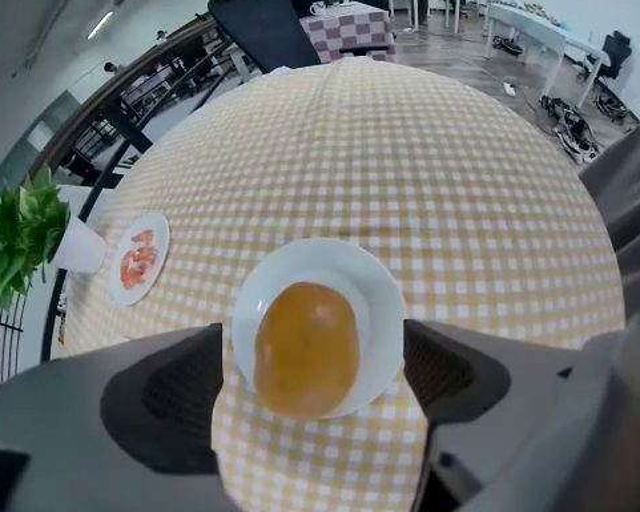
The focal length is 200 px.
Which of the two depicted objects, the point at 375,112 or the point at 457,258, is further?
the point at 375,112

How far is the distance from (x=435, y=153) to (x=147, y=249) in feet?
1.411

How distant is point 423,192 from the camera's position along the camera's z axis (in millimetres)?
197

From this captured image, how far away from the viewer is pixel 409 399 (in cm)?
14.1

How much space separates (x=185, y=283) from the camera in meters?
0.217

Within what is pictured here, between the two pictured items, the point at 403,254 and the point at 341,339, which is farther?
the point at 403,254

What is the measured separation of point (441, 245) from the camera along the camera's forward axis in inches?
6.90

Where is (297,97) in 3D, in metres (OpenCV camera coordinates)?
(-0.043, -0.307, 0.316)

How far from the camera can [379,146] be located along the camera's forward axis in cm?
23.0

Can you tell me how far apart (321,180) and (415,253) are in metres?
0.135

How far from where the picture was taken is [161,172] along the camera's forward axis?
0.329m

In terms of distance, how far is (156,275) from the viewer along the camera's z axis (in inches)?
8.99

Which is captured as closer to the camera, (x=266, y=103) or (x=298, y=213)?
(x=298, y=213)

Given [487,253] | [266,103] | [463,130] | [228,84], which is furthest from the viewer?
[228,84]

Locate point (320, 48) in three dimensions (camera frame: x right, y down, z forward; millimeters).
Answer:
(13, -1237, 828)

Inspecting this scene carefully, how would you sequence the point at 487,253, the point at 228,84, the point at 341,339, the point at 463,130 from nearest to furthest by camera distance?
the point at 341,339, the point at 487,253, the point at 463,130, the point at 228,84

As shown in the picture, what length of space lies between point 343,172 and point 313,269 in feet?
0.406

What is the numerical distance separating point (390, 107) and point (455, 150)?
130 mm

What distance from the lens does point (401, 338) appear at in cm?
15.3

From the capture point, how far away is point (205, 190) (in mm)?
269

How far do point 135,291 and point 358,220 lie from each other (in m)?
0.321

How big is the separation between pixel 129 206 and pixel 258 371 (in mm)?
448

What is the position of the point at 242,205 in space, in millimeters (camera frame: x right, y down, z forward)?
(-99, -64, 241)
